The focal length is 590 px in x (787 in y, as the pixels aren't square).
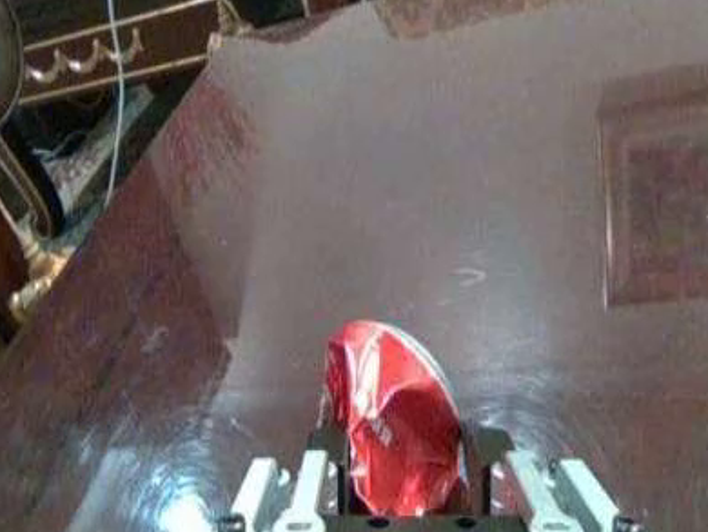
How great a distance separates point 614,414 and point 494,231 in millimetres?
113

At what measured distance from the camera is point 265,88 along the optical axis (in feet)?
1.80

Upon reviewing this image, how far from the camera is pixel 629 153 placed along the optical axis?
0.33 m

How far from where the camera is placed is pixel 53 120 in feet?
6.45

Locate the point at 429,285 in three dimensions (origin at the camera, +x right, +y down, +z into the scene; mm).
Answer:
(39, 8, 303)

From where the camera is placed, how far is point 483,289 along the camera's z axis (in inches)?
11.36

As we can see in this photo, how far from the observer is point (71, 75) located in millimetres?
1399

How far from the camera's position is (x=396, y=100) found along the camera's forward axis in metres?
0.46

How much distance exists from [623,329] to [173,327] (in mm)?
238

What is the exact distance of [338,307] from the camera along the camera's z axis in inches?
12.27

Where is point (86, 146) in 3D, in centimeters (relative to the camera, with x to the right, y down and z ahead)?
(-89.4, -30.0, 200.0)

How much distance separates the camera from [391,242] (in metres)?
0.34

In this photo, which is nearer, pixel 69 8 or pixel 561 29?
pixel 561 29

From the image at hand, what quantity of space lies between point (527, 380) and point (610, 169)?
0.438 ft

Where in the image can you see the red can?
(393, 418)

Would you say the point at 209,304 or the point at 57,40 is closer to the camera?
the point at 209,304

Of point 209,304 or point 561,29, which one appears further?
point 561,29

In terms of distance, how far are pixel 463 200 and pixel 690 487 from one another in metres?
0.18
